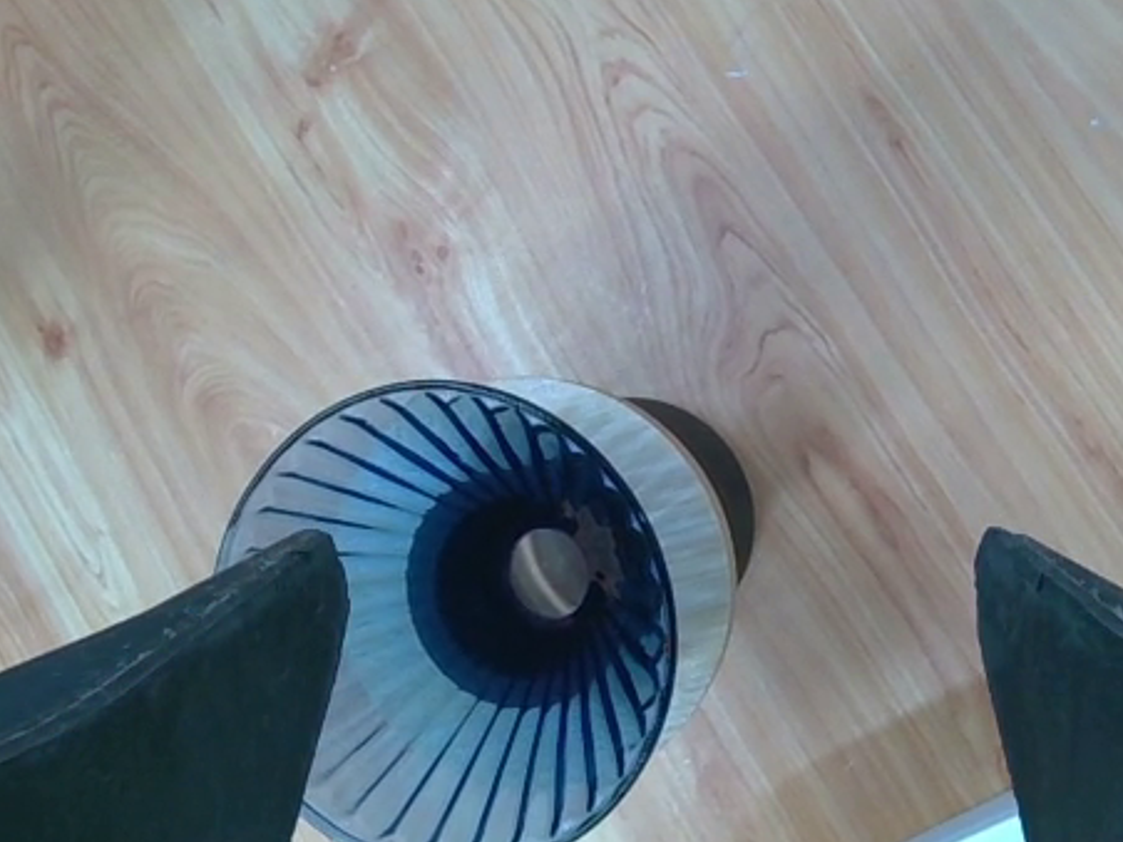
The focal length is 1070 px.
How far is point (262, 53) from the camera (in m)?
0.426
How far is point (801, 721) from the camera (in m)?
0.388
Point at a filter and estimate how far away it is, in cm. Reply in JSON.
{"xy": [535, 522], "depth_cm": 27.2}
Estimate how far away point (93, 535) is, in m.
0.445
